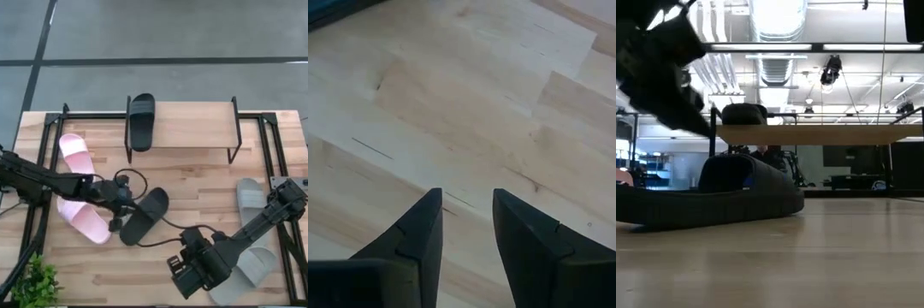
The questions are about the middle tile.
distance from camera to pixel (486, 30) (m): 0.229
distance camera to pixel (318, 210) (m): 0.226
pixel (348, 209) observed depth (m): 0.227
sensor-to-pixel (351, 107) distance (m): 0.226
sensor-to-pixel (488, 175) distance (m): 0.229
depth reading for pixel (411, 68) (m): 0.227
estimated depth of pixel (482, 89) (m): 0.229
